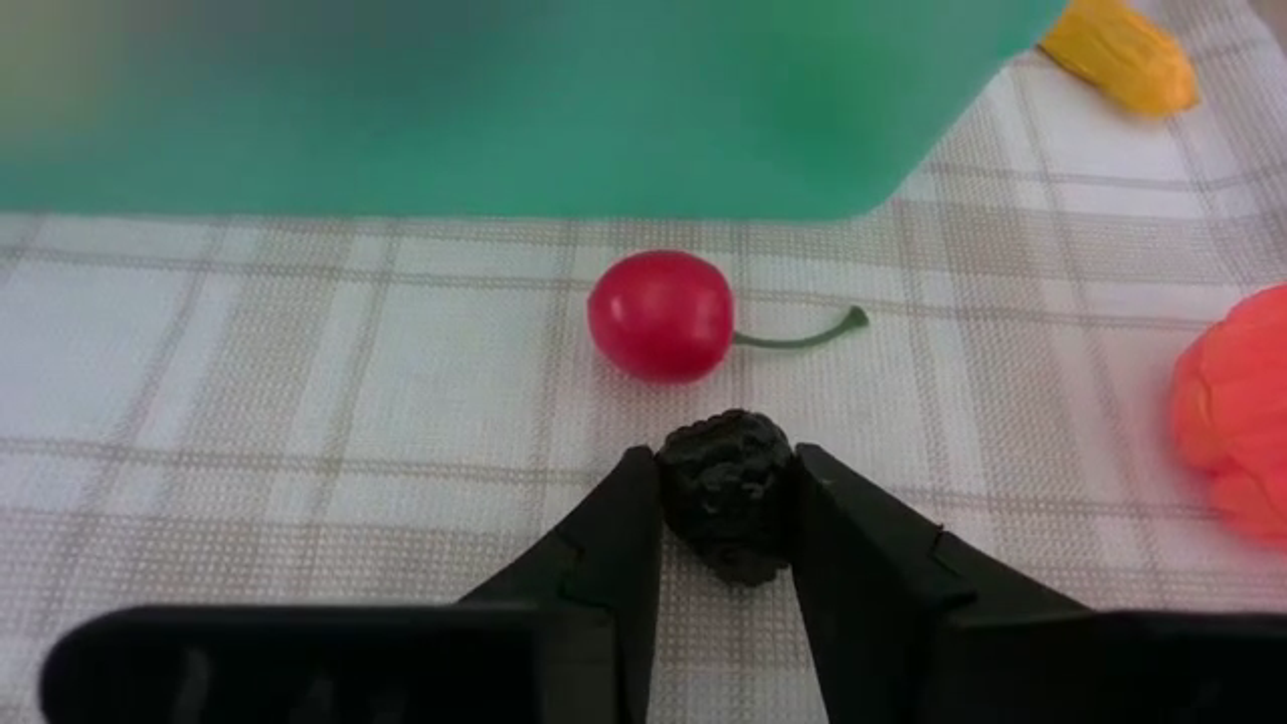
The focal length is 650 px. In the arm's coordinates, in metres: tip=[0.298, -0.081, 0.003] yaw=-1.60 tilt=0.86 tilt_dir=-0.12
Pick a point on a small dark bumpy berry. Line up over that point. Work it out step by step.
Small dark bumpy berry: pixel (726, 489)
Going straight down, the gripper lands at: (709, 482)
Offset right in the picture: about 0.000 m
Offset up in the picture: about -0.004 m
Picture right, in the arm's axes = (cos(yaw), sin(yaw)) = (cos(-1.60), sin(-1.60)) = (-0.029, -1.000)
Picture up, in the arm's axes = (-sin(yaw), cos(yaw)) = (1.000, -0.029)
Move = offset right * picture right + offset up * picture up = 0.000 * (-0.029, -1.000) + (-0.004) * (1.000, -0.029) = (-0.004, 0.000) m
Target = tip + move = (0.298, -0.081) + (-0.004, 0.000) = (0.294, -0.081) m
Length of the move = sqrt((-0.004)^2 + 0.000^2) = 0.004 m
Already lined up (within 0.02 m)? 0.004 < 0.02, so yes
